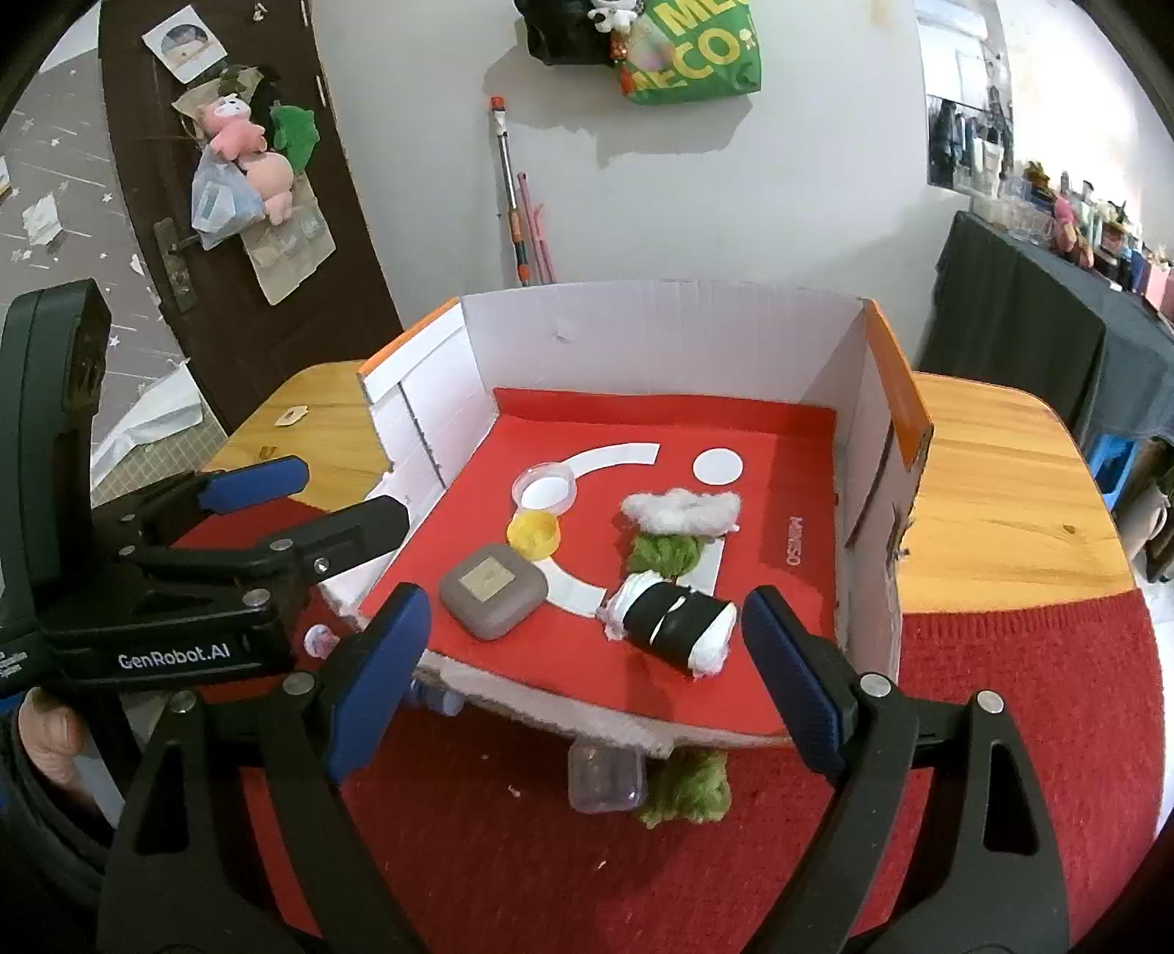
[INFO] the black-and-white sushi plush seen at 679,624 est. width: 3.4 cm.
[INFO] line length the red sheet seen at 556,650 to the cardboard box seen at 743,352: 20.5 cm.
[INFO] the red sheet seen at 556,650 depth (from camera): 20.7 cm.
[INFO] more distant: the cardboard box seen at 743,352 or the red knitted cloth: The cardboard box.
